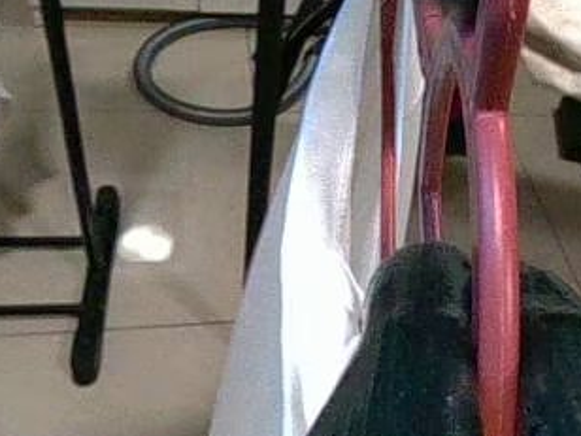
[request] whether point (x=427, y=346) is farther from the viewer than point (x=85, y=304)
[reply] No
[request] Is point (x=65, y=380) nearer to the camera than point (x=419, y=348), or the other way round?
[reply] Point (x=419, y=348)
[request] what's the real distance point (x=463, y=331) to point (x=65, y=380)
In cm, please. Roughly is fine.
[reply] About 115cm
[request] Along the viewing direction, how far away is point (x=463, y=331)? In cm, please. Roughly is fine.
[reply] About 7cm
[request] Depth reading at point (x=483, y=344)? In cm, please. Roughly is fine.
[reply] About 7cm
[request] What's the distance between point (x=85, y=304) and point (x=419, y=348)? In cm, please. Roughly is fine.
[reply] About 118cm
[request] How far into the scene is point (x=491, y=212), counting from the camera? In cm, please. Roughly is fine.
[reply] About 7cm
